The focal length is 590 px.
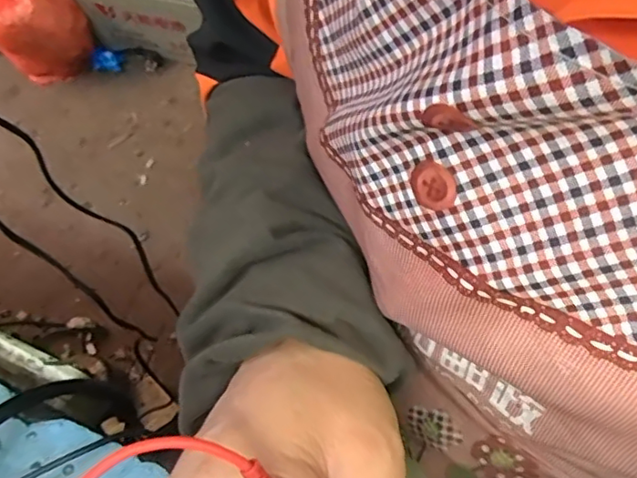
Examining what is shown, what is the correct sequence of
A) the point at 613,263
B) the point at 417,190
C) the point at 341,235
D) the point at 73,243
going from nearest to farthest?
the point at 613,263
the point at 417,190
the point at 341,235
the point at 73,243

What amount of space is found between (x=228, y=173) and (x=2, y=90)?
1.54 meters

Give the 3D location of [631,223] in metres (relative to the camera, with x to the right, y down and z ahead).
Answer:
(0.084, -0.004, 0.147)

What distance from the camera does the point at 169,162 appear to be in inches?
55.48

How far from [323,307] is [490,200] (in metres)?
0.10

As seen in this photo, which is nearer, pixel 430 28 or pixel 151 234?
pixel 430 28

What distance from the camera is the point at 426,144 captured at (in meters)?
0.18

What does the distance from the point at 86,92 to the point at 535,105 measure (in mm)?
1555

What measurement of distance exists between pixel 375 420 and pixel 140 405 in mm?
981

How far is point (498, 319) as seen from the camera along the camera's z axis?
189mm

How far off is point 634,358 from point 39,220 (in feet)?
4.61

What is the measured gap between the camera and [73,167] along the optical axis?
56.22 inches

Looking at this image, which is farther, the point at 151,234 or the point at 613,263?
the point at 151,234

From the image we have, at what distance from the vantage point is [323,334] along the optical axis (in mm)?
236

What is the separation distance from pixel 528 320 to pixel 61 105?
1532mm

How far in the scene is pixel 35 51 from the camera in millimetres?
1457

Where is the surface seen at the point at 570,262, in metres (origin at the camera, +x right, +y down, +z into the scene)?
(0.073, 0.007, 0.161)

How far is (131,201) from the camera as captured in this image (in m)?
1.37

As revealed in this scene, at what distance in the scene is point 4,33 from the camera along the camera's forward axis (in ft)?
4.62

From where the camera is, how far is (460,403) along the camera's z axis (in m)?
0.28

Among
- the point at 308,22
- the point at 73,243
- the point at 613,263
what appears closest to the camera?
the point at 613,263

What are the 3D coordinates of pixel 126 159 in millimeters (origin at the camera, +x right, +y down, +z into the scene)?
(-434, -182, 1428)

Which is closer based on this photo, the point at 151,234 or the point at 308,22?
the point at 308,22
